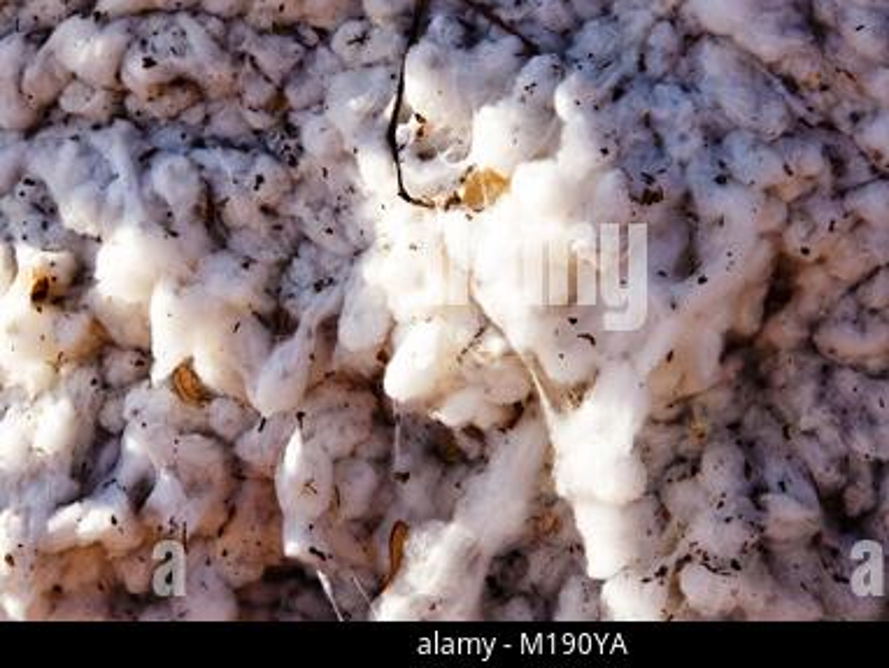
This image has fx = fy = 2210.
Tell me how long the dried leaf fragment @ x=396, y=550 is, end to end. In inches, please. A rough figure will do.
Estimated 1 in.
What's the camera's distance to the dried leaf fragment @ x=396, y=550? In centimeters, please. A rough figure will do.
Maybe 72 cm.
